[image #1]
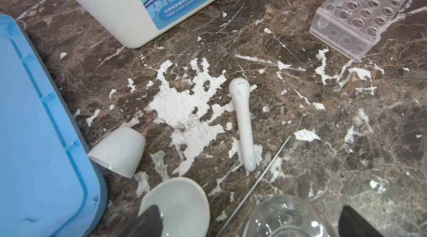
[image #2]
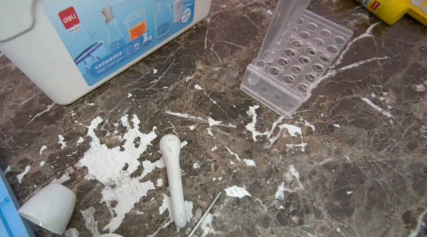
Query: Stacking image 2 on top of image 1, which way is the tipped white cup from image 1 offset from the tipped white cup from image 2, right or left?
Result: right
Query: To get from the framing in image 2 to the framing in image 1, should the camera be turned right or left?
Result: left
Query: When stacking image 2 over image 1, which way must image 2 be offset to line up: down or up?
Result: up
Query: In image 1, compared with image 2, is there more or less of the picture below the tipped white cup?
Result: more
